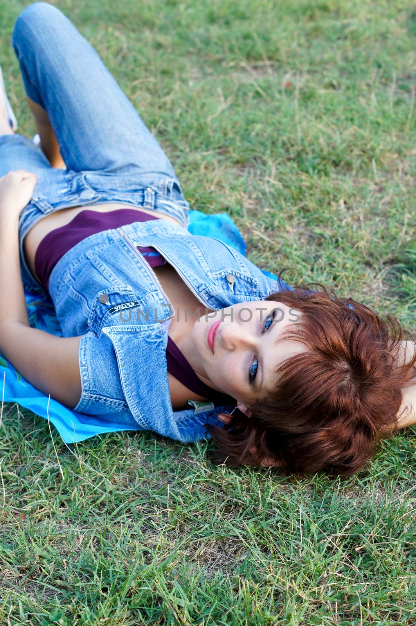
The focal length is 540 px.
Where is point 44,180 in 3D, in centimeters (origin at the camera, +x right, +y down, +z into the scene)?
(-100, -81, 331)

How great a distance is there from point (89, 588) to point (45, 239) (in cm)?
185

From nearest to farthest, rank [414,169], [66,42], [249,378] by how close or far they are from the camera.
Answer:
1. [249,378]
2. [66,42]
3. [414,169]

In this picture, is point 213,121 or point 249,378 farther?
point 213,121

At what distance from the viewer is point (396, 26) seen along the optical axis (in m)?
5.45

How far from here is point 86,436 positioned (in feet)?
8.55

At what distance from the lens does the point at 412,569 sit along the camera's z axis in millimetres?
2254

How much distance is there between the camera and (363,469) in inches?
102

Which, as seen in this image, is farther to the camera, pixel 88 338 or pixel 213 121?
pixel 213 121

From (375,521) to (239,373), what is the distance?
877 millimetres

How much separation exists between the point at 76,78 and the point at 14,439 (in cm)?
219

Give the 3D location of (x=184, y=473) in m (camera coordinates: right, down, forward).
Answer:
(-0.11, 0.77, 2.58)

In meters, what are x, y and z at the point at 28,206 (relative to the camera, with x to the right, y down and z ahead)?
(-1.05, -0.63, 3.17)

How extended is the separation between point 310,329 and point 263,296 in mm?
629

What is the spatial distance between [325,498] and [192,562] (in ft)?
2.19

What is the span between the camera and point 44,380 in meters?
2.67

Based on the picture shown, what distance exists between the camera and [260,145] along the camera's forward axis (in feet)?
14.1

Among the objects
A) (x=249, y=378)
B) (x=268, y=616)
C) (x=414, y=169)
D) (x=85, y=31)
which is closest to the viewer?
(x=268, y=616)

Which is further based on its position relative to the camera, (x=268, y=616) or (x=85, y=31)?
(x=85, y=31)

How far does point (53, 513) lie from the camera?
94.3 inches

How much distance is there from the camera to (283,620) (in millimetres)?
2004

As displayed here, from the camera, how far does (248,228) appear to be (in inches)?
151

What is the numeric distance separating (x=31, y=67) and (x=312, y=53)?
111 inches
